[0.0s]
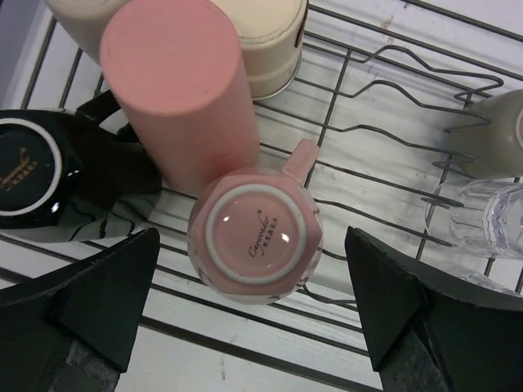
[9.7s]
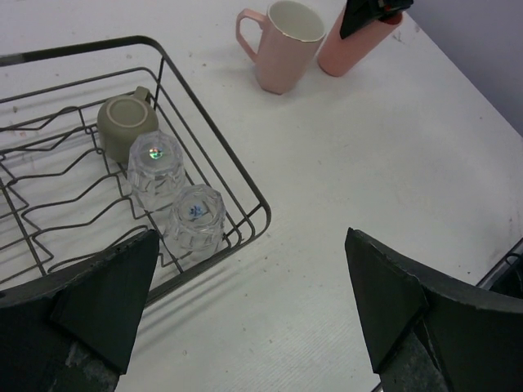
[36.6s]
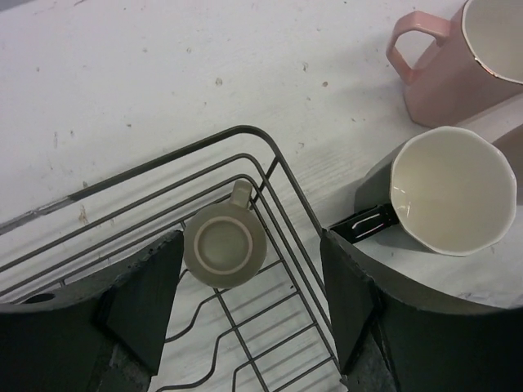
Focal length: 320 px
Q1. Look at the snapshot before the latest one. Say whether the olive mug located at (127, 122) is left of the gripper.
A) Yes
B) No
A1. A) Yes

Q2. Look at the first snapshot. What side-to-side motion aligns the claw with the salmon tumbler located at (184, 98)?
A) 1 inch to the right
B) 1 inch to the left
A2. B) 1 inch to the left

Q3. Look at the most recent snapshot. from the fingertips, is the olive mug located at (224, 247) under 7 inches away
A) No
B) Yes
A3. B) Yes

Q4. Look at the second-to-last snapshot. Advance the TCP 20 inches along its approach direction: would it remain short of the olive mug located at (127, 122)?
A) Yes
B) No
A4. B) No

